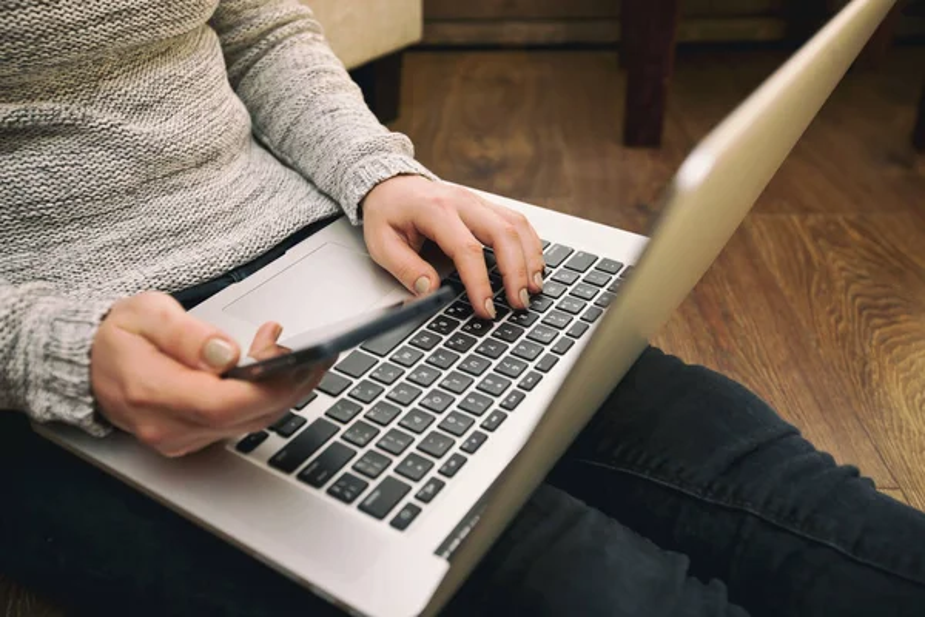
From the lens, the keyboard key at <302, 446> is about 694 mm away.
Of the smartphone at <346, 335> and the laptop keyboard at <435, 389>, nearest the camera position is the smartphone.
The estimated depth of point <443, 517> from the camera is 659 mm.
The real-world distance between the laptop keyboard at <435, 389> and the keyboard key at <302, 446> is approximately 91 mm.
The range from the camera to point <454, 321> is 798 mm.
